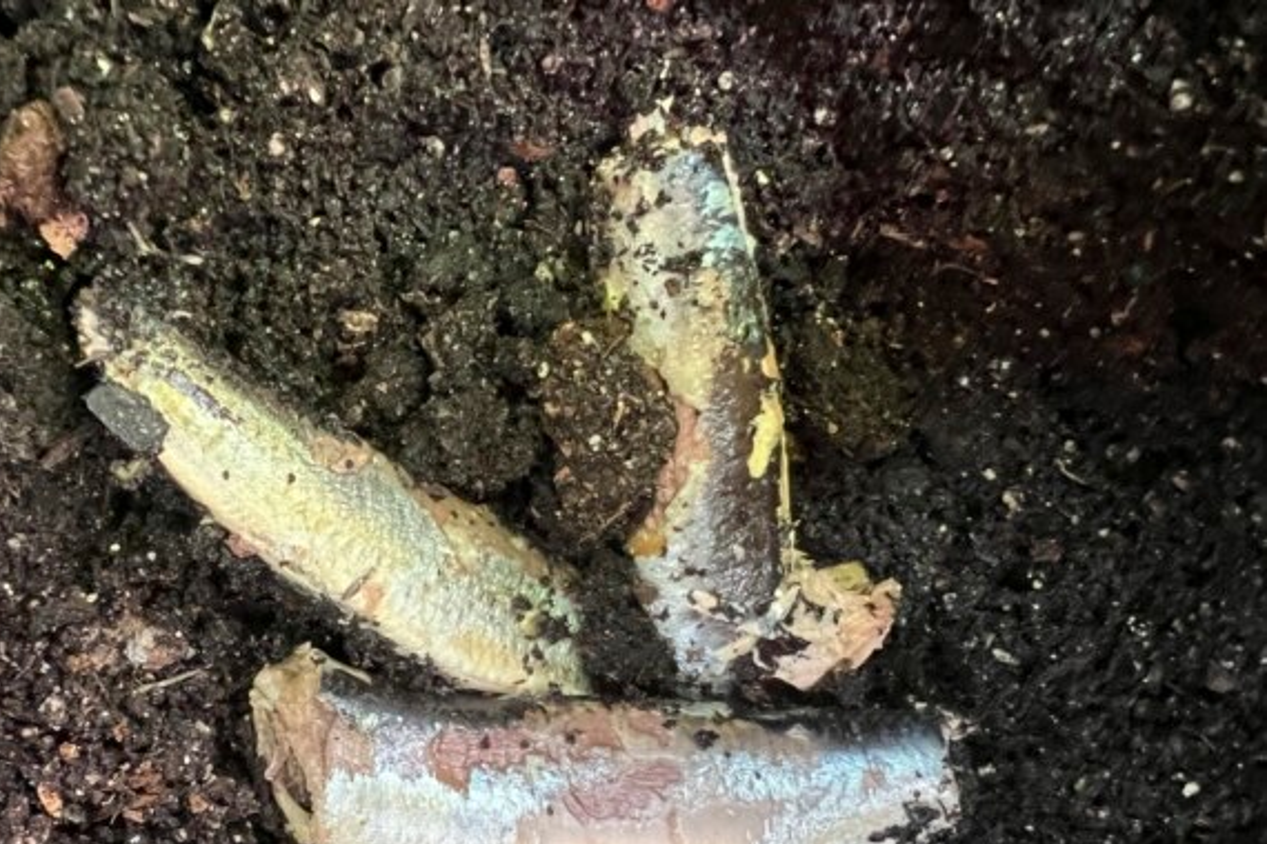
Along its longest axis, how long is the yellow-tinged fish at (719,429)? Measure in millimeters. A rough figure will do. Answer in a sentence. The actual length of the yellow-tinged fish at (719,429) is close to 67 millimeters.
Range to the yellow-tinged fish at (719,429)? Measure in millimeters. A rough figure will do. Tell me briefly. The depth at the yellow-tinged fish at (719,429) is 196 millimeters.
